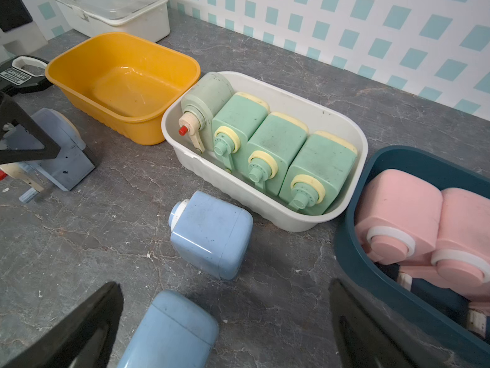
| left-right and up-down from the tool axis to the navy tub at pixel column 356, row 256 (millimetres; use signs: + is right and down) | (122, 59) |
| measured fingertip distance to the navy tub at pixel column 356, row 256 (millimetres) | 158 |
